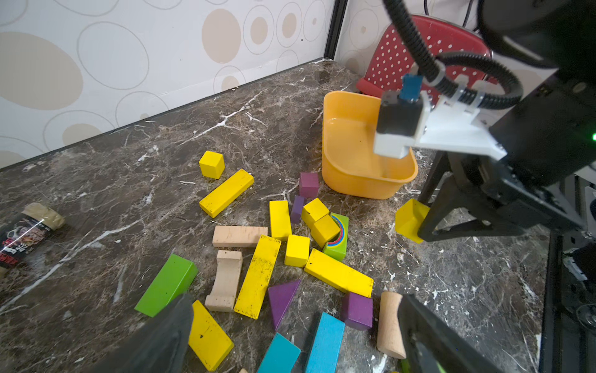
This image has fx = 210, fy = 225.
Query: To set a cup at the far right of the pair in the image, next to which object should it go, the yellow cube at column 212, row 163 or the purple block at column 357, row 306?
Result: the purple block
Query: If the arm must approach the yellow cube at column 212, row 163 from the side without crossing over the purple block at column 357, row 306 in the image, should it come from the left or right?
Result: left
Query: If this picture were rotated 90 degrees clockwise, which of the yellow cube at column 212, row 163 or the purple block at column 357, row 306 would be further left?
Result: the purple block
